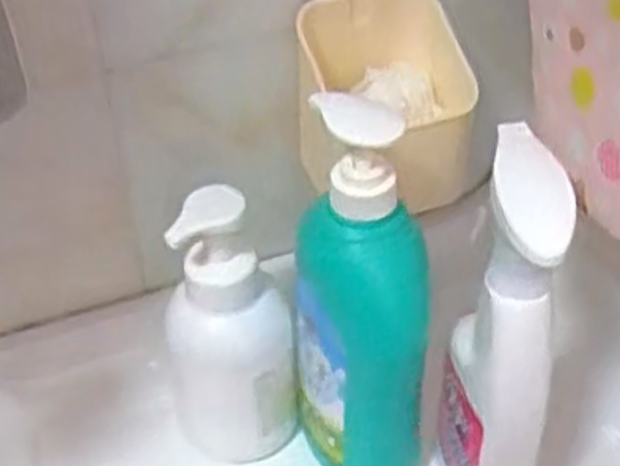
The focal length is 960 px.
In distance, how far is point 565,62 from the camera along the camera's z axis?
490 millimetres

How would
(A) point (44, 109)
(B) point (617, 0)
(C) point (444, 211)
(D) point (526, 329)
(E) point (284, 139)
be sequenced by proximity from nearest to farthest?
(B) point (617, 0), (D) point (526, 329), (A) point (44, 109), (E) point (284, 139), (C) point (444, 211)

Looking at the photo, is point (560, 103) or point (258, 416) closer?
point (560, 103)

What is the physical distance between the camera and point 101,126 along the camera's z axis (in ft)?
2.056

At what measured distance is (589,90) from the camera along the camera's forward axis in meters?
0.481

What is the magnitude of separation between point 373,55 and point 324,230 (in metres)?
0.149

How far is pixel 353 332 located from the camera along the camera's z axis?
57.6 cm

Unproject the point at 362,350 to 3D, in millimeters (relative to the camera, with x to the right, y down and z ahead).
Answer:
(32, 71, 585)

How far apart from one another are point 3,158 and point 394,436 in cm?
30.6

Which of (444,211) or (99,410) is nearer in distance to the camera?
(99,410)

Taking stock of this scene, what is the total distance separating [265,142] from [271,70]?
0.053 metres

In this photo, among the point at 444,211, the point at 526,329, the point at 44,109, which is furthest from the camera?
the point at 444,211

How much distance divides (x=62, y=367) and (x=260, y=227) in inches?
6.71

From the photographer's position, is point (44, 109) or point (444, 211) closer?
point (44, 109)

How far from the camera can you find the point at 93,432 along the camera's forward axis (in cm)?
68.0

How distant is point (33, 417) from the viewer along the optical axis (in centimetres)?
67.8

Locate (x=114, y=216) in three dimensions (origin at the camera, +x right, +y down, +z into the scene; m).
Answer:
(-0.136, -0.012, 0.676)

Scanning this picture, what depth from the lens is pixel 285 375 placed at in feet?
2.043

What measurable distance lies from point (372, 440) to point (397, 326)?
0.317 feet

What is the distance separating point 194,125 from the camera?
65.2cm

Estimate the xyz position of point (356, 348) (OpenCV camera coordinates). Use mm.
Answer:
(28, 70, 585)

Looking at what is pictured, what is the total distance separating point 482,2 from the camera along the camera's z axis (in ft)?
2.260

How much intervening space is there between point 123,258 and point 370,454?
8.79 inches
